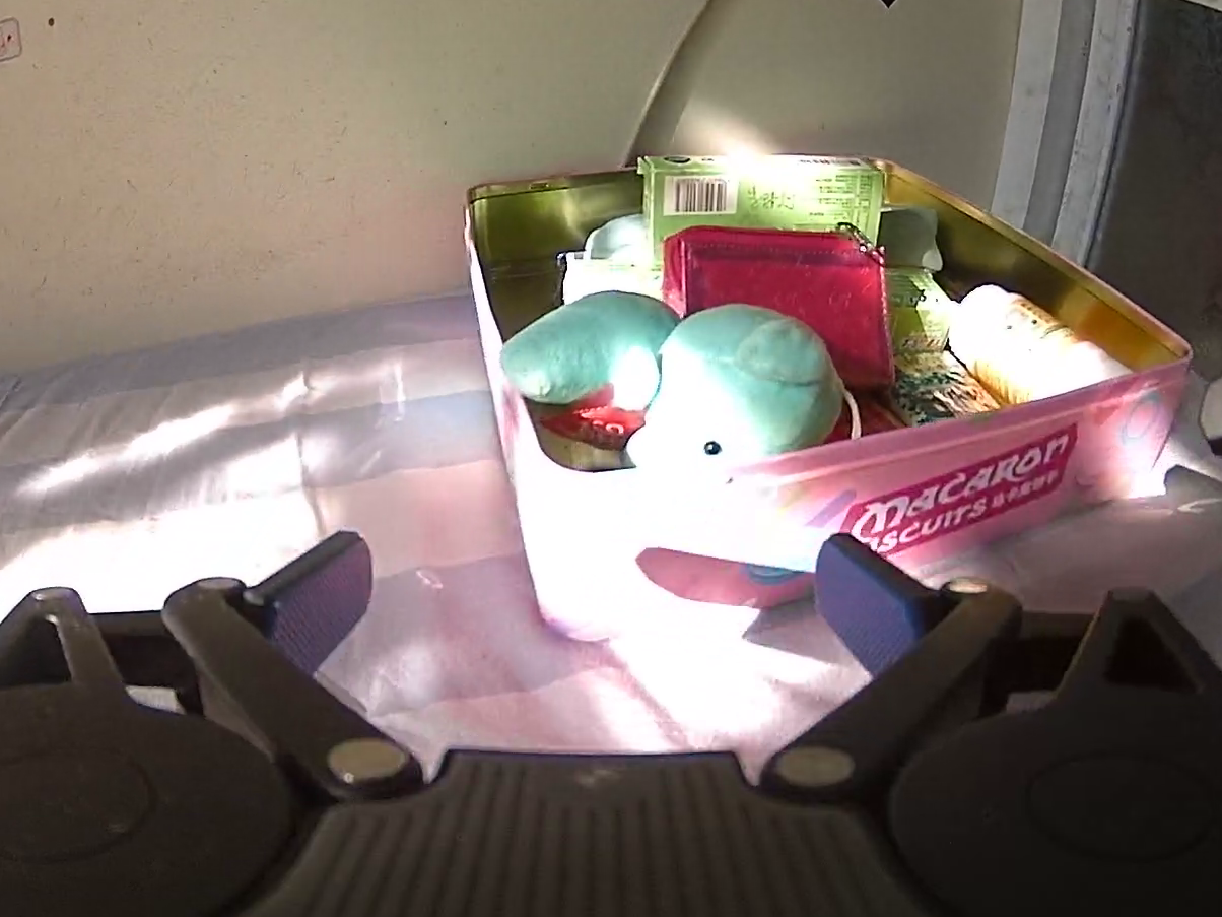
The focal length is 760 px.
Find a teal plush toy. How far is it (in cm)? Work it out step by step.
Location: (736, 384)
Edge pixels: (502, 366), (843, 401)
Size in the image = sqrt((843 - 502)^2 + (401 - 366)^2) = 343 px
Actual size: about 11.3 cm
Depth = focal length * actual size / size in the image = 760 * 11.3 / 343 = 25.0 cm
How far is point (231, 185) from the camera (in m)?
0.409
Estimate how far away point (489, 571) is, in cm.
27.2
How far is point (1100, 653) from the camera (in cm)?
6.8
